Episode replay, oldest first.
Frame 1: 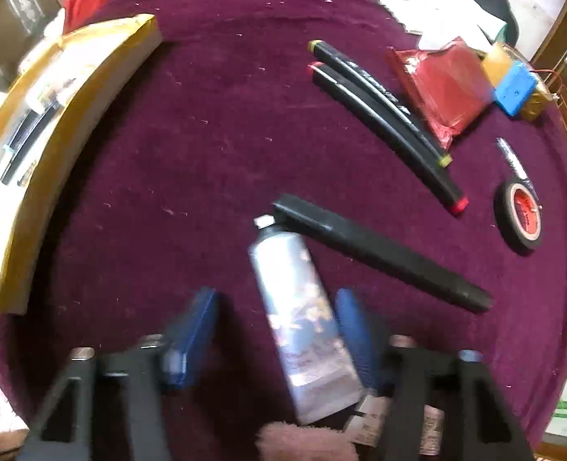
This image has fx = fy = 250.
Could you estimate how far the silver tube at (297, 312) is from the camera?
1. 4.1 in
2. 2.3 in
1
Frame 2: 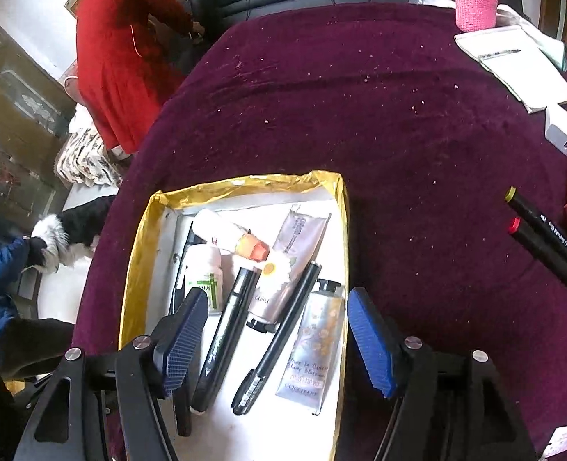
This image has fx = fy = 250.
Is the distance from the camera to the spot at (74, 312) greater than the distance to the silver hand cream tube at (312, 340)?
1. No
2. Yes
2
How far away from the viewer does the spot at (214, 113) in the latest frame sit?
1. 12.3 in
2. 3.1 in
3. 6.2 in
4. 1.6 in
1
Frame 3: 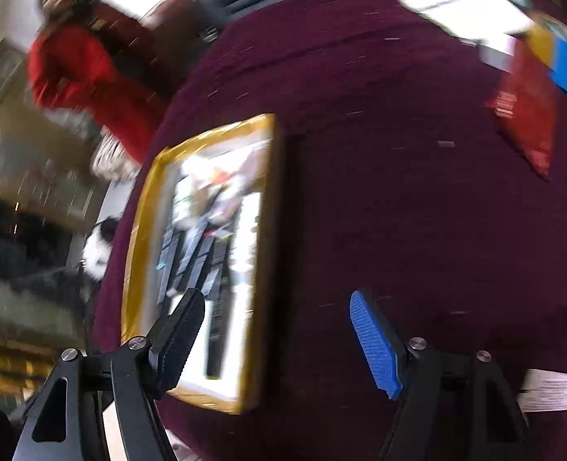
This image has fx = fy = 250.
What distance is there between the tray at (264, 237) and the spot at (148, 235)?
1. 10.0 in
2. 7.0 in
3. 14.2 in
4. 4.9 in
2
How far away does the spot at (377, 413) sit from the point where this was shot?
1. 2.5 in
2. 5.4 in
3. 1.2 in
2
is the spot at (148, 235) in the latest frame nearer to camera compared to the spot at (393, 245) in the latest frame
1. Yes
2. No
2
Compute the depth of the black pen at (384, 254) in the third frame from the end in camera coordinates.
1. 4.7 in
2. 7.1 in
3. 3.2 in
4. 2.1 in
1
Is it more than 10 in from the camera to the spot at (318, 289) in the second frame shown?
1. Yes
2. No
2
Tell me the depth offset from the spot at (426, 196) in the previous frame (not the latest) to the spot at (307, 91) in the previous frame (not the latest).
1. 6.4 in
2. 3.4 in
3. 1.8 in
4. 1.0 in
2
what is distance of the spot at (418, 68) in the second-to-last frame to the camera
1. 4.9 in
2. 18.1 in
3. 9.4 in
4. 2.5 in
3
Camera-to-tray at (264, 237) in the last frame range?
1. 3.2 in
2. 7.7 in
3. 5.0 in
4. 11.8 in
2
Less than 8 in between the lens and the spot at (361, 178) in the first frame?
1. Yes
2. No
1
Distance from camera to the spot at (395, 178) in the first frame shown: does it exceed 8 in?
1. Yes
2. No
2
